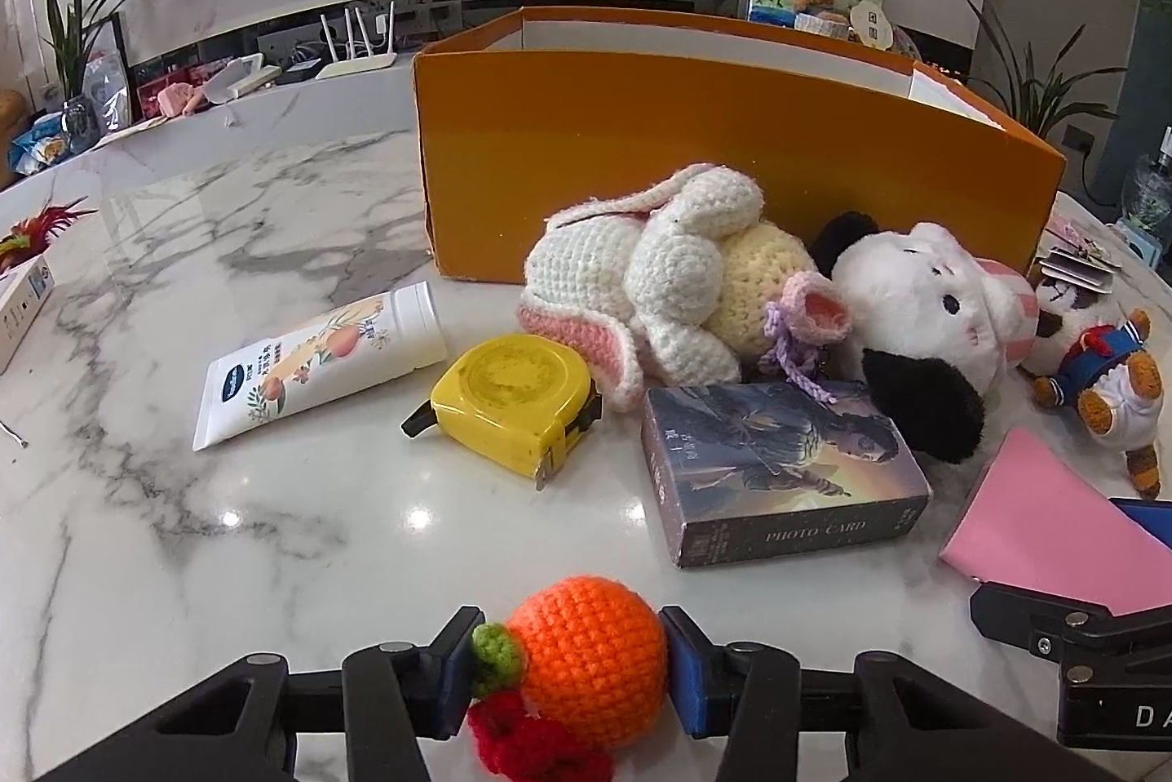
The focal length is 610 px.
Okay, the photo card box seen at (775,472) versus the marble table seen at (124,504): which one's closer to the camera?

The photo card box

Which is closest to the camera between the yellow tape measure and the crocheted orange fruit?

The crocheted orange fruit

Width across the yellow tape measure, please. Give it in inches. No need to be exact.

2 in

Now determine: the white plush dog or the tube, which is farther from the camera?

The tube

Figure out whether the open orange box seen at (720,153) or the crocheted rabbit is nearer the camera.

The crocheted rabbit

